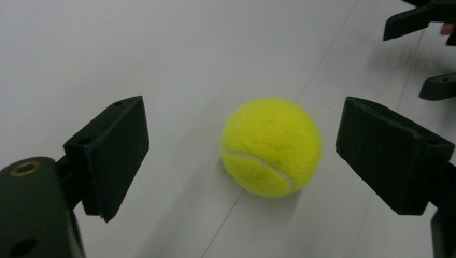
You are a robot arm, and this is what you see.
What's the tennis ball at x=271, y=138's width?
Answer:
The tennis ball at x=271, y=138 is approximately 6.2 cm in width.
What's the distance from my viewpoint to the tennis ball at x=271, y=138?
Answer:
In this image, the depth of the tennis ball at x=271, y=138 is roughly 13.1 cm.
